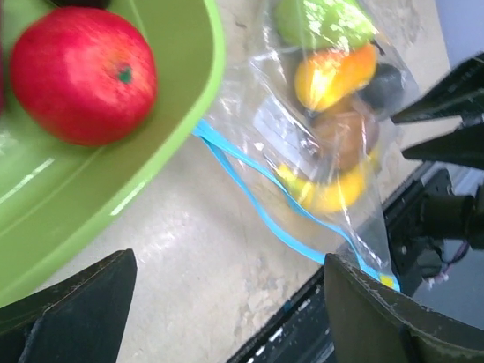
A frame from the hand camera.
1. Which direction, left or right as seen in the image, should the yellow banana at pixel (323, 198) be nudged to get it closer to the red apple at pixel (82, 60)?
Left
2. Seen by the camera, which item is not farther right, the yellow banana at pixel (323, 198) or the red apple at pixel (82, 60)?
The red apple
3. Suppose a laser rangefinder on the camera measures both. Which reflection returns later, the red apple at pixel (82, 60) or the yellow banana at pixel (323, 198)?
The yellow banana
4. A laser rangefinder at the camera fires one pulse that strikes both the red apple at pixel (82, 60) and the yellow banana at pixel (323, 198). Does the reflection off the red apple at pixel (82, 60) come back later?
No
